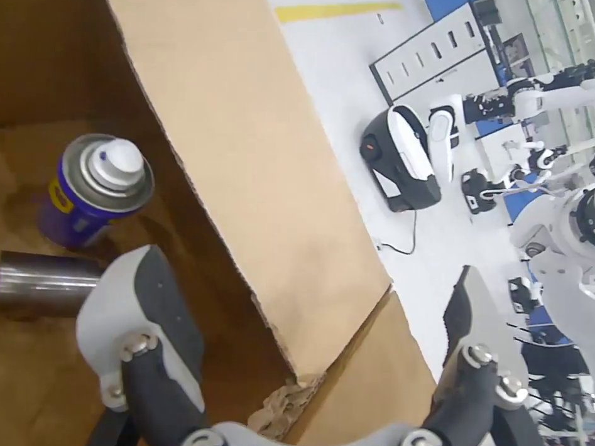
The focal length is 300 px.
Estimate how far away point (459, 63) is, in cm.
222.4
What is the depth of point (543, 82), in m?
1.534
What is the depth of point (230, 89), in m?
0.156
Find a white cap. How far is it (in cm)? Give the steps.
Pixel: (118, 162)
Edge pixels: (105, 143), (127, 187)
Span in pixels = sqrt((127 - 105)^2 + (187 - 143)^2) = 49 px
True span ≈ 2.6 cm
Depth = focal length * true span / span in pixels = 300 * 2.6 / 49 = 15.9 cm
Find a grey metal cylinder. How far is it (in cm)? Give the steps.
Pixel: (43, 291)
Edge pixels: (46, 316), (50, 255)
Span in pixels = sqrt((50 - 46)^2 + (316 - 255)^2) = 61 px
True span ≈ 3.8 cm
Depth = focal length * true span / span in pixels = 300 * 3.8 / 61 = 18.7 cm
